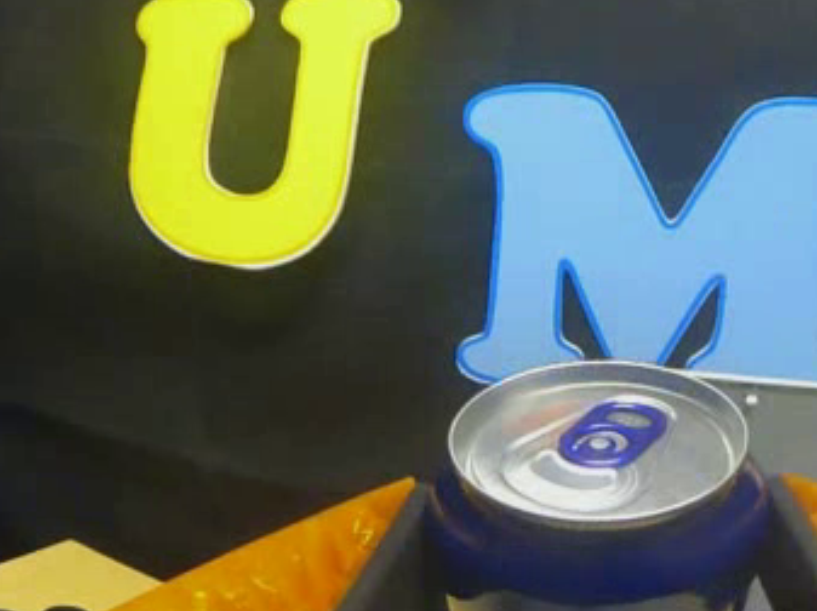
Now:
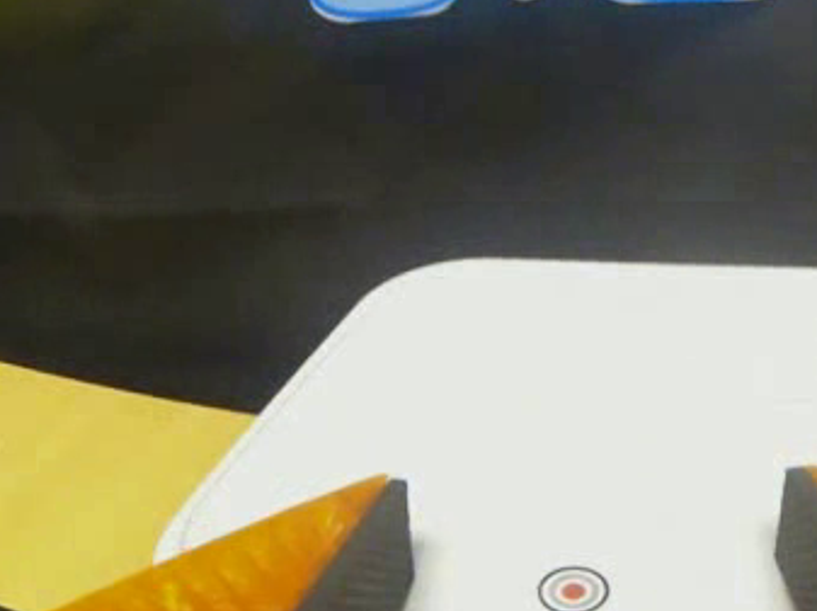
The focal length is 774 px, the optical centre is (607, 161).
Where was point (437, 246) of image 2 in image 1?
hidden
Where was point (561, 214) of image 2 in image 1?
hidden
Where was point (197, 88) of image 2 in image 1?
[345, 401]
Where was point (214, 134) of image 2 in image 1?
[352, 440]
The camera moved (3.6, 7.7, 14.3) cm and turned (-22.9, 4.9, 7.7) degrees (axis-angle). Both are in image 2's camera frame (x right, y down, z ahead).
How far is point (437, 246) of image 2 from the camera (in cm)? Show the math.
In image 1: hidden, so can't triangulate
Depth by eye ~ 57.3 cm
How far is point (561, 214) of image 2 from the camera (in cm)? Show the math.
In image 1: hidden, so can't triangulate
Depth by eye ~ 56.0 cm
